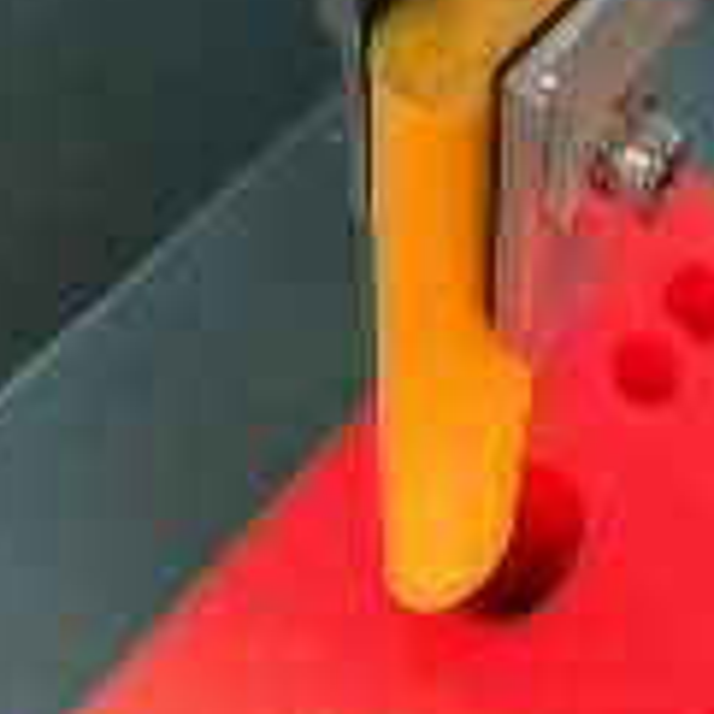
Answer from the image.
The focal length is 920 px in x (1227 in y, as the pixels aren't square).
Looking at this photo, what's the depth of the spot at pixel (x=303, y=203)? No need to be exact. 340 mm
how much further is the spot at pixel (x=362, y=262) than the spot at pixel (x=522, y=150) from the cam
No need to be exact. 209 mm
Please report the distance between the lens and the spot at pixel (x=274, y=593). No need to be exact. 212 mm
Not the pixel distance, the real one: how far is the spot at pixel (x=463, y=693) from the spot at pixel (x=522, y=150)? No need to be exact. 110 mm
